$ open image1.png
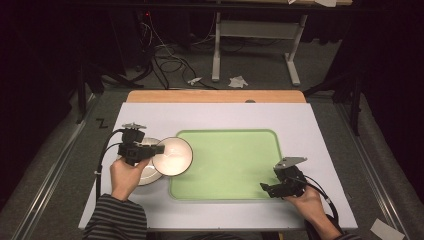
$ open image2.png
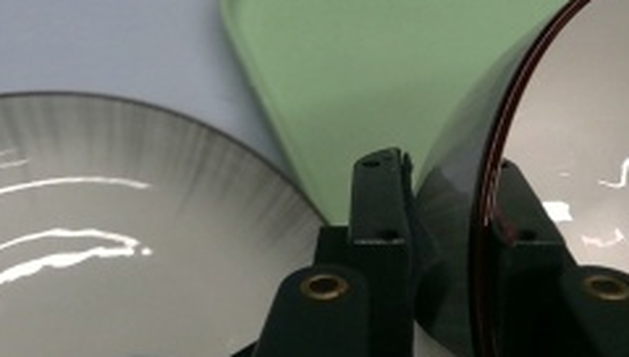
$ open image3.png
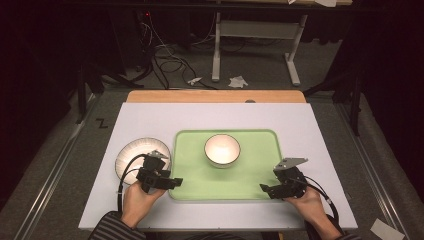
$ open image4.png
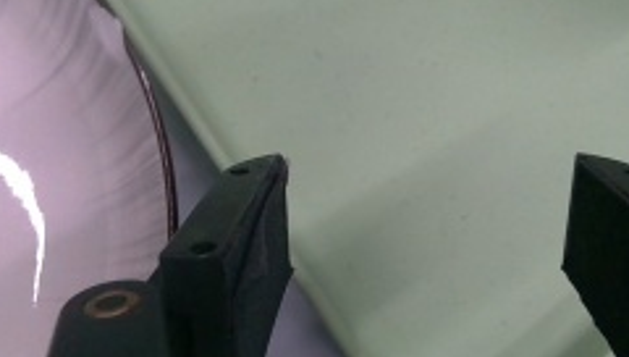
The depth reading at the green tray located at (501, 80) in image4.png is 160 millimetres.
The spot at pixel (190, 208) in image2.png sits 199 millimetres from the camera.
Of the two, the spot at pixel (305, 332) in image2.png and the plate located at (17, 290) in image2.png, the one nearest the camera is the spot at pixel (305, 332) in image2.png.
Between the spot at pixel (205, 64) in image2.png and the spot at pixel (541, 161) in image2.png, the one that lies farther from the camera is the spot at pixel (205, 64) in image2.png.
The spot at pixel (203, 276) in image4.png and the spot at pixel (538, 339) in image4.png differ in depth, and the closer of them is the spot at pixel (203, 276) in image4.png.
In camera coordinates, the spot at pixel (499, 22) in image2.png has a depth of 273 millimetres.
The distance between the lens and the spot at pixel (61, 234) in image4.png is 128 millimetres.
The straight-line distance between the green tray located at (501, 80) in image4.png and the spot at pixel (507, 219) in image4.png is 41 millimetres.
